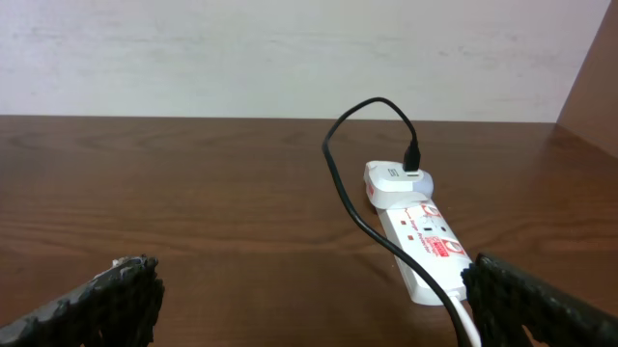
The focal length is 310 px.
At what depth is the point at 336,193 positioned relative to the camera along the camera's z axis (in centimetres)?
39.9

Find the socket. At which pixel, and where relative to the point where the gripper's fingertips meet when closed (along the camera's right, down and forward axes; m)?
(424, 240), offset (0.113, 0.031, 0.204)

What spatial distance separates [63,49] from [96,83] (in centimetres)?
6.7

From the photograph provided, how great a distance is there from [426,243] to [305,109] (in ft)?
1.262

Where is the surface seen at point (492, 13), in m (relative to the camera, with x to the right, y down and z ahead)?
(0.322, -0.273, 0.534)

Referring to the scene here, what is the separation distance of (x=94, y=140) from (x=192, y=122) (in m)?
0.159

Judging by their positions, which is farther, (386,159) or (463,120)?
(463,120)

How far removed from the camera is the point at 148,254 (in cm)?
30.6

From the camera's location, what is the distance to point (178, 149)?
0.489 metres

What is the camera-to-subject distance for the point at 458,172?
45.1 cm

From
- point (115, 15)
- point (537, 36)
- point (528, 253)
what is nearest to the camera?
point (528, 253)

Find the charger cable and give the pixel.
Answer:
(352, 211)

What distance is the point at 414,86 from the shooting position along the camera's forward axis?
1.958 ft

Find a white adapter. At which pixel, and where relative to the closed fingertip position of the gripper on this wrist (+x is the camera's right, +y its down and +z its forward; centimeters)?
(398, 183), offset (9.8, -2.2, 23.9)

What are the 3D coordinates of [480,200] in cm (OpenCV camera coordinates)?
(22.2, 3.6, 39.7)

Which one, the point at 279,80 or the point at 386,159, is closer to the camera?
the point at 386,159

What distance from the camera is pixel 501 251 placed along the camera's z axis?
32.4 cm

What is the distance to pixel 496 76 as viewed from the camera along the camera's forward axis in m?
0.595

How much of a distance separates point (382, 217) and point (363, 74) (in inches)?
12.88

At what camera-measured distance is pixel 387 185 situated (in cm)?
33.5

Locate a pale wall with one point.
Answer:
[289,58]
